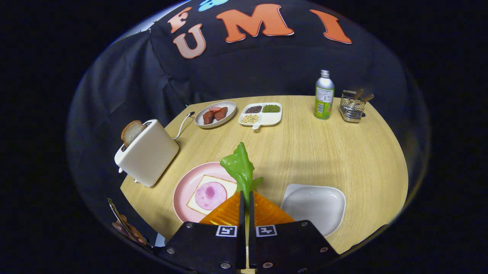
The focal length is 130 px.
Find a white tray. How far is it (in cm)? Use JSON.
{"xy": [268, 118], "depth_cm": 42.7}
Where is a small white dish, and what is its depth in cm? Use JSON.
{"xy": [227, 104], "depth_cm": 59.8}
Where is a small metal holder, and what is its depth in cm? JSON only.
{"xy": [351, 107], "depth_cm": 29.4}
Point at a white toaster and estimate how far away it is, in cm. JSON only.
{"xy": [143, 160], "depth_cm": 27.9}
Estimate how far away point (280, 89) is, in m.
0.641
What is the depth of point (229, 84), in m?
0.750
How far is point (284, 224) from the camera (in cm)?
6.4
